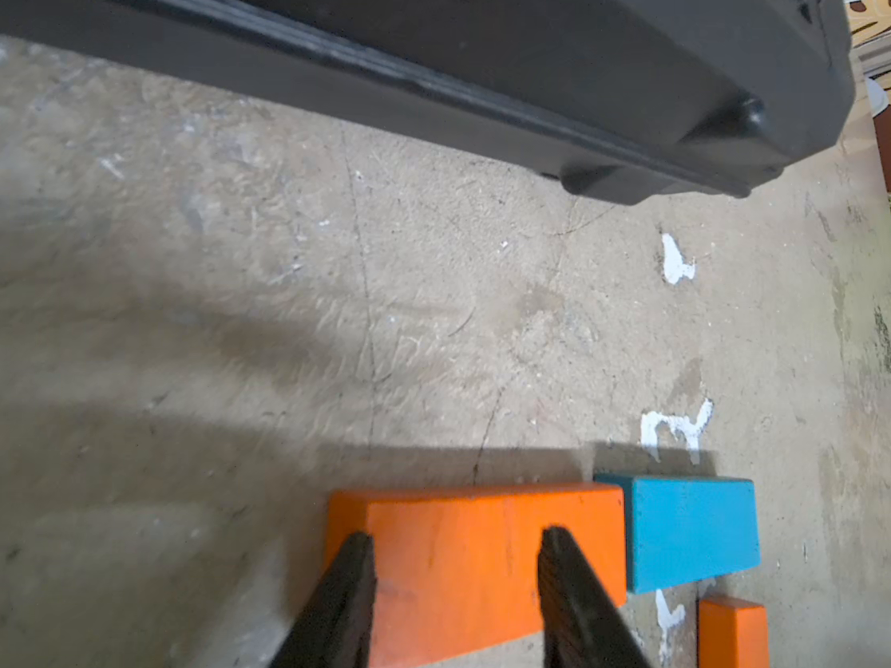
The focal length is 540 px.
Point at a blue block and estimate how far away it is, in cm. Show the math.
Position in the image: (690, 519)
Edges: (672, 477), (695, 580)
Apparent size = sqrt((695 - 672)**2 + (580 - 477)**2) = 106 px
Physical size ~ 3.3 cm
Distance = focal length * physical size / apparent size = 540 * 3.3 / 106 = 16.8 cm
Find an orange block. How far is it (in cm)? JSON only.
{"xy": [456, 539], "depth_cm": 11.5}
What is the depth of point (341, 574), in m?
0.08
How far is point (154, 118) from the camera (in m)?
0.10
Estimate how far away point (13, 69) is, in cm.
8.9
